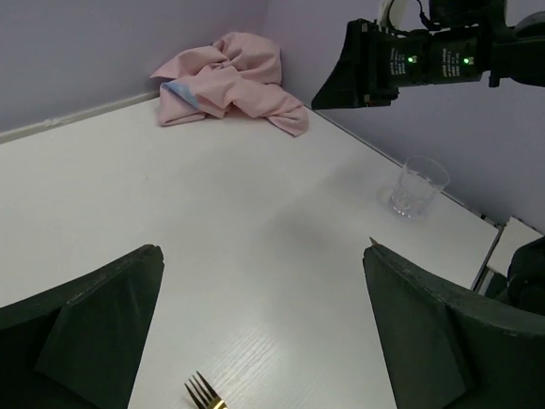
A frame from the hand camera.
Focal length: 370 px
Camera distance of the point at (x=176, y=3)? Roughly is fine. Don't use digits. Seventy-two centimetres
Estimate the camera's range to the point at (x=153, y=278). Roughly is fine. Don't use digits. Fourteen centimetres
Is the camera closer to the point at (x=336, y=170) than to the point at (x=479, y=341)? No
Order the point at (x=345, y=113) and the point at (x=139, y=338) by distance to the camera: which is closest? The point at (x=139, y=338)
Please report the distance between the lens and the point at (x=229, y=31). Roughly is fine. Don't use digits. Eighty-seven centimetres
